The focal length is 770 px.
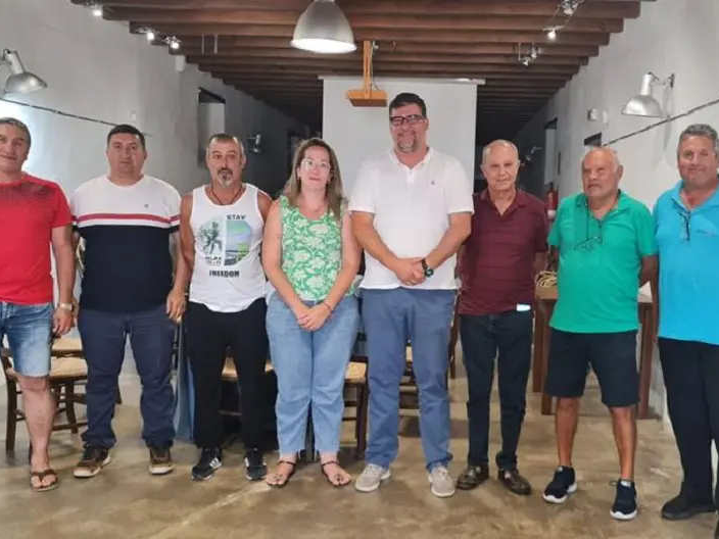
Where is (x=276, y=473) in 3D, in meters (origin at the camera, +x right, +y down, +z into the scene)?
(-0.37, 0.90, 3.41)

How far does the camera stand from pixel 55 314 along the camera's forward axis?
327cm

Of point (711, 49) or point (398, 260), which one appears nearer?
point (398, 260)

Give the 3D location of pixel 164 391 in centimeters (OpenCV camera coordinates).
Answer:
(-88, 55, 350)

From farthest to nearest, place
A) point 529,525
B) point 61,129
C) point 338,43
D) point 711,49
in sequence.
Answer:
1. point 61,129
2. point 338,43
3. point 711,49
4. point 529,525

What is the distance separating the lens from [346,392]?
428 cm

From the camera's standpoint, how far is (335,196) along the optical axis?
3318mm

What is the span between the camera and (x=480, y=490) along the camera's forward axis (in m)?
3.35

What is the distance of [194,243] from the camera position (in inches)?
133

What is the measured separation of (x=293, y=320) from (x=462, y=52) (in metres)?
5.03

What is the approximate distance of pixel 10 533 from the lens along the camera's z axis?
2.86 meters

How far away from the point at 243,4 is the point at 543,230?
375 centimetres

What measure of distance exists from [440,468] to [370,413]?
0.38 metres

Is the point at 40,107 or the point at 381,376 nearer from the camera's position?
the point at 381,376

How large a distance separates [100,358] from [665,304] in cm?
238

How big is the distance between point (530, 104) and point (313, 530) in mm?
9431

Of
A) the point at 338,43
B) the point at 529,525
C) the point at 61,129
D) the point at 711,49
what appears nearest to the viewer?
the point at 529,525

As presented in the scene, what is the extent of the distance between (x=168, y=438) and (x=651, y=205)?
143 inches

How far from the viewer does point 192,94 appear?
9.08 m

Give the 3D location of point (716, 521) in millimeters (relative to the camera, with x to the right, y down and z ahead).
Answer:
(1425, 1005, 3095)

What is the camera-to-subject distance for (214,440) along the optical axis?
3.50m

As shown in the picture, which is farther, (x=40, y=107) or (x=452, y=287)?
(x=40, y=107)

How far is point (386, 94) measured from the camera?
7838mm
